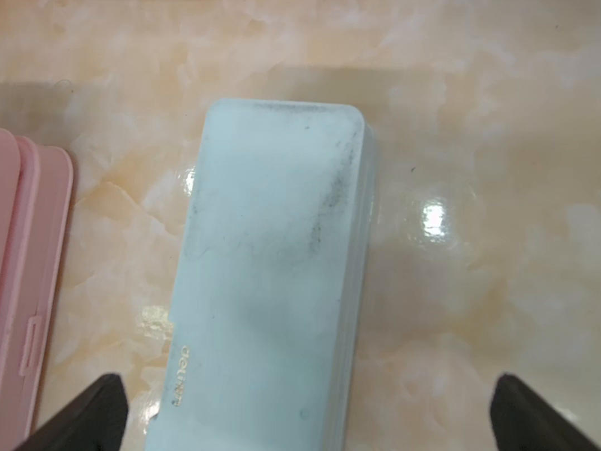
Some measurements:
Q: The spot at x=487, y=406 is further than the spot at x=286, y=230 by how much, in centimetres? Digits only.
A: 2.6
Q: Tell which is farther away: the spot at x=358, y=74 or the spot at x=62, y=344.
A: spot at x=62, y=344
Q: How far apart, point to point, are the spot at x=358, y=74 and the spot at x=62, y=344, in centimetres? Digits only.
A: 21.2
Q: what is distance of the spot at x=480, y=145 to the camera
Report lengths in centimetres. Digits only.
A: 16.5
